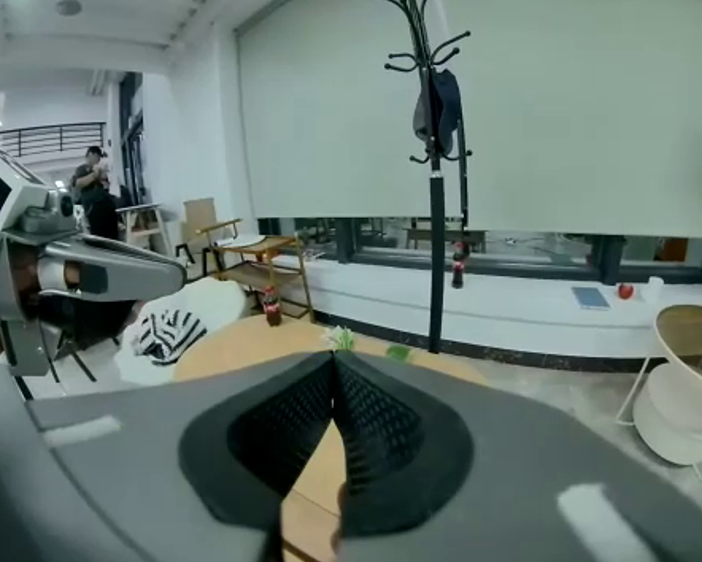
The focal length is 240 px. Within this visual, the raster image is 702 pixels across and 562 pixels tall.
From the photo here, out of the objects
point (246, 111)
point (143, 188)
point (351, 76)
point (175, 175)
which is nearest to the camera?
point (351, 76)

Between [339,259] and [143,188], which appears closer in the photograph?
[339,259]

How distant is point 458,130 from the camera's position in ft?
3.322

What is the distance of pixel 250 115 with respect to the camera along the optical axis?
1614 mm

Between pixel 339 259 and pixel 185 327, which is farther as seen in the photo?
pixel 339 259

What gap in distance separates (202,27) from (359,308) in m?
2.838

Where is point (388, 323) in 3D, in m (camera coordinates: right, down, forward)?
(0.223, 0.255, 1.462)

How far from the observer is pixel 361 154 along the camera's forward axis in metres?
1.328

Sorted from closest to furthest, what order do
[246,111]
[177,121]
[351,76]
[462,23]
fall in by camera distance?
[462,23], [351,76], [246,111], [177,121]

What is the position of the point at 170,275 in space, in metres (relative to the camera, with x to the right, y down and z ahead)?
(-0.139, 0.001, 0.160)

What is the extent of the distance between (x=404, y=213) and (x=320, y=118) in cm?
85.6

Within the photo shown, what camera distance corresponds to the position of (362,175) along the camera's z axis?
1.381 m

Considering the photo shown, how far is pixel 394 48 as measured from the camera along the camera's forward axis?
3.110ft

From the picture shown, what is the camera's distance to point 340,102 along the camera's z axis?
1.236m

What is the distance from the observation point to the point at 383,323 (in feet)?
4.856

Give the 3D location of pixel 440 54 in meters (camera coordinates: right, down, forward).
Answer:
(0.501, -1.144, 0.870)

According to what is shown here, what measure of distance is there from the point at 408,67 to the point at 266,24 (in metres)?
1.368

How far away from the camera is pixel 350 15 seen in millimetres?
932

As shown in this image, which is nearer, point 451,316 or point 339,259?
point 451,316

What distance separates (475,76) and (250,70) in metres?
1.787

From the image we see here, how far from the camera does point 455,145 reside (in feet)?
3.485

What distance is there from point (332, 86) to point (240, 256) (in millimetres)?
1506

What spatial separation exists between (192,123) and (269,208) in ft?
4.142
